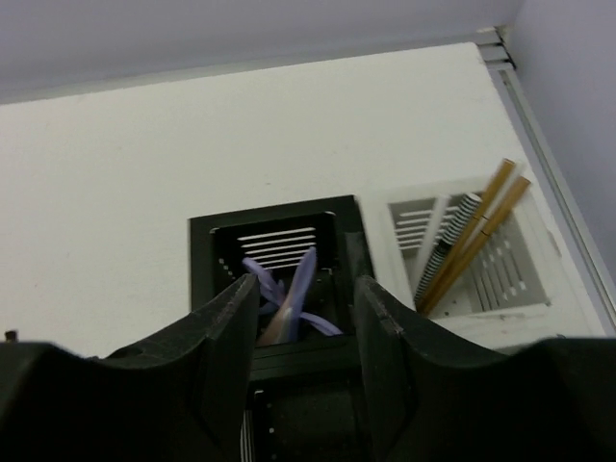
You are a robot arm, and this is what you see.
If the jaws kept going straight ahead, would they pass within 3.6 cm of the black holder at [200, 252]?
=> No
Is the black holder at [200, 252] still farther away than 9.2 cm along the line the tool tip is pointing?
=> No
